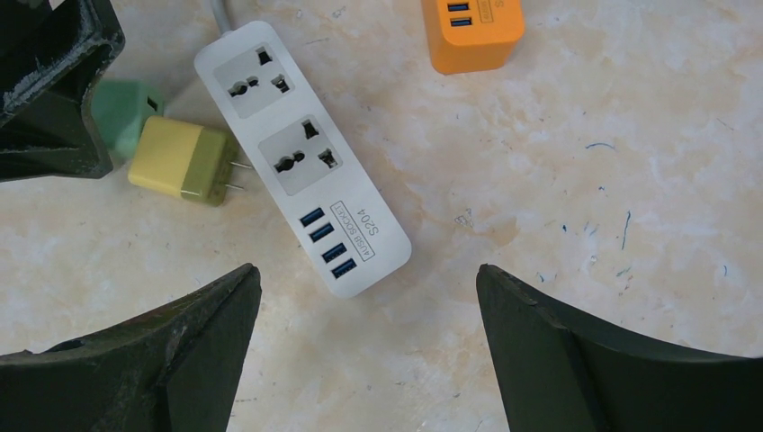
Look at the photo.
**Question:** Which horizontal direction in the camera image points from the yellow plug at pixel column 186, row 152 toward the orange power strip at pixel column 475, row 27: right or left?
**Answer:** right

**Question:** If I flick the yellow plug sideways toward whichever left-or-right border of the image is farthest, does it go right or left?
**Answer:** right

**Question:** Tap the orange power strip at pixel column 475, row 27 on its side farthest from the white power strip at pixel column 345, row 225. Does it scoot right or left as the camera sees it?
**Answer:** left

